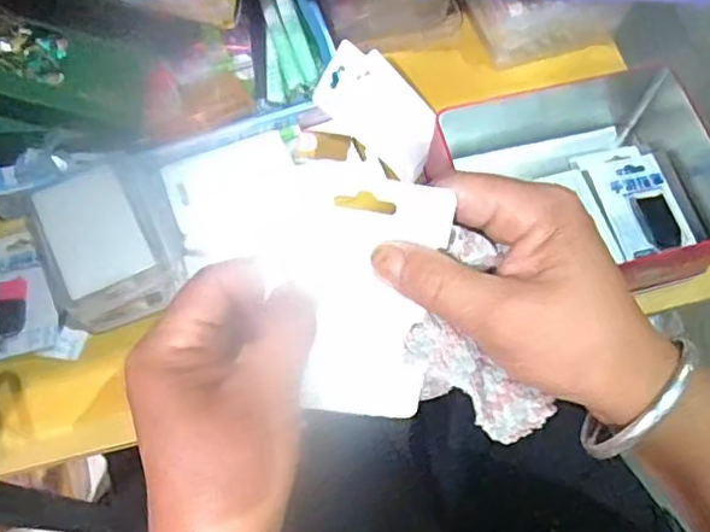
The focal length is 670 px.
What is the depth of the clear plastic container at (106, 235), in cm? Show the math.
Edge pixels: (85, 170), (136, 320)
Physical span ≈ 11.5 cm
Apparent span = √((136 - 85)² + (320 - 170)²) = 158 px
Distance = focal length · physical span / apparent span = 670 · 11.5 / 158 = 48.8 cm
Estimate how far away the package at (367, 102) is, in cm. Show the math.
Edge pixels: (329, 62), (426, 160)
Physical span ≈ 11.4 cm
Apparent span = √((426 - 329)² + (160 - 62)²) = 138 px
Distance = focal length · physical span / apparent span = 670 · 11.4 / 138 = 55.3 cm
